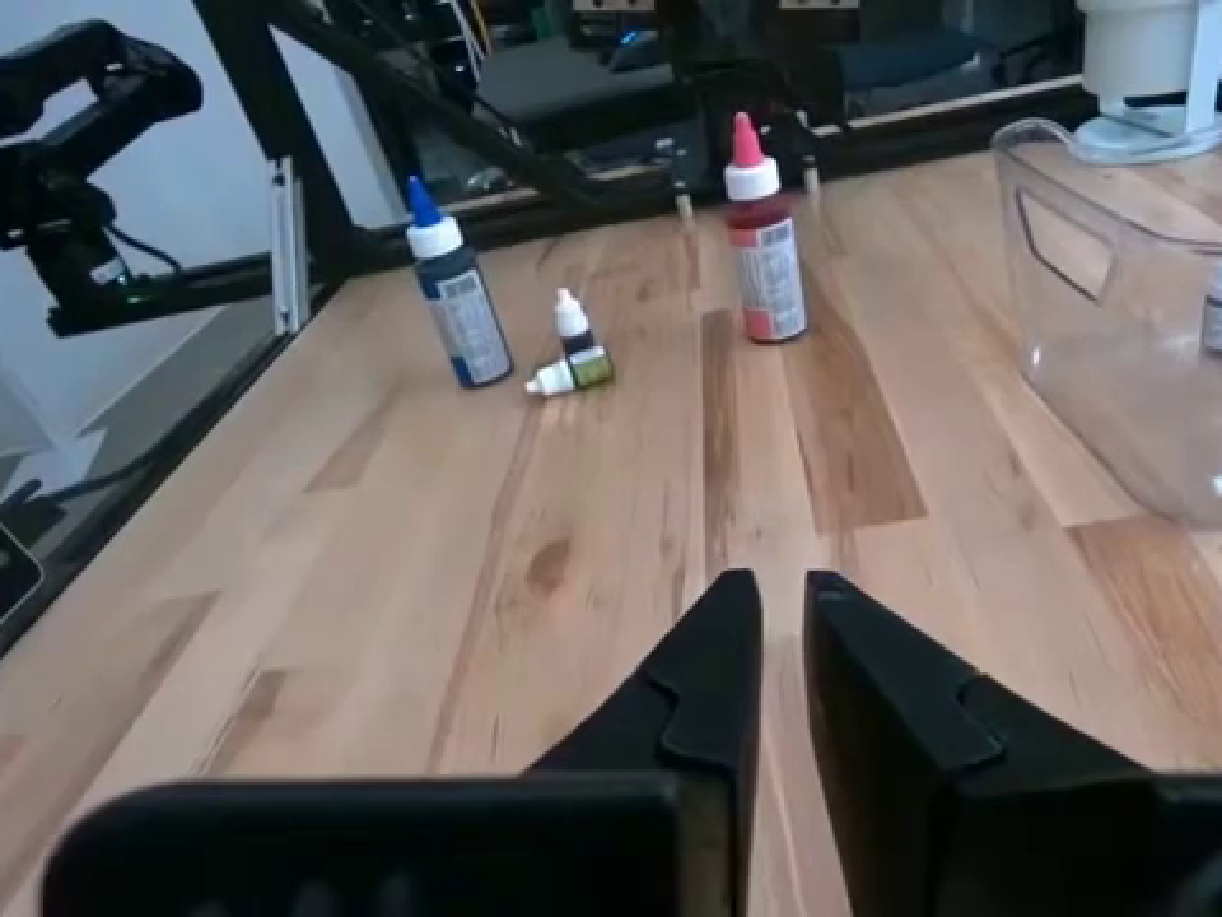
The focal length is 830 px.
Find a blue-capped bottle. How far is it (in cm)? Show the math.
Location: (449, 271)
Opposite edges: (414, 176), (488, 382)
Span in pixels = √((488 - 414)² + (382 - 176)²) = 219 px
Actual span ≈ 12.0 cm
Depth = focal length × actual span / span in pixels = 830 × 12.0 / 219 = 45.5 cm
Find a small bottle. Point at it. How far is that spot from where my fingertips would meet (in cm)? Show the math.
Where the fingertips would meet: pixel (780, 602), depth ≈ 10.9 cm
Small bottle: pixel (759, 207), depth ≈ 42.5 cm
Ahead = object depth - fingertip depth = 42.5 - 10.9 = 31.6 cm
Right of the fingertips ≈ 2.0 cm
Down from the fingertips ≈ -15.0 cm
Straight-line distance = √(ahead² + right² + down²) = √(31.6² + 2.0² + (-15.0)²) = 35.0 cm
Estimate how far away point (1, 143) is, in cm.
70.3
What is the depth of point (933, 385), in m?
0.395
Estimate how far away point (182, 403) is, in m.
0.574
